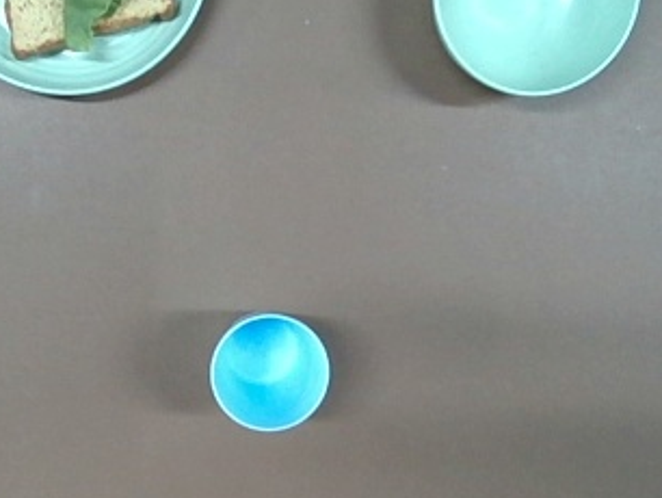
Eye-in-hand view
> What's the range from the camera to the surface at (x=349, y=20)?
~61.2 cm
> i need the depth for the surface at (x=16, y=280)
~59.1 cm
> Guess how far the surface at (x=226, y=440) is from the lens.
~62.3 cm
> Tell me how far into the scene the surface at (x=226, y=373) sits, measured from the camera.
~59.2 cm
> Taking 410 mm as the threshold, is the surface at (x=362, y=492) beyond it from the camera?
yes
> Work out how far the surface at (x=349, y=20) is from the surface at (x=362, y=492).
~34.9 cm
